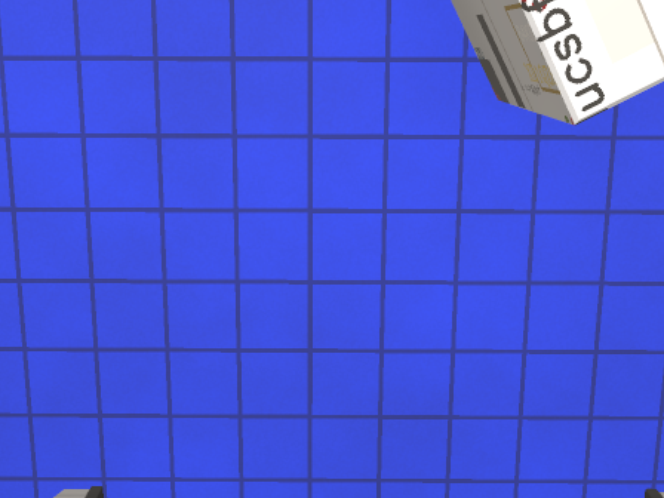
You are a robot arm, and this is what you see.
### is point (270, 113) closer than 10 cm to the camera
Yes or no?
No

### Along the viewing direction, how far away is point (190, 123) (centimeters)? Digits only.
20.3

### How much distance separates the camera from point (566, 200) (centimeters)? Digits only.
20.8

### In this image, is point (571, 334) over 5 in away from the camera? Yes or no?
Yes

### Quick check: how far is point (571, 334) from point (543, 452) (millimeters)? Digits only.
35

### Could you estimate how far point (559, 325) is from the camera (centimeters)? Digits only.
21.7

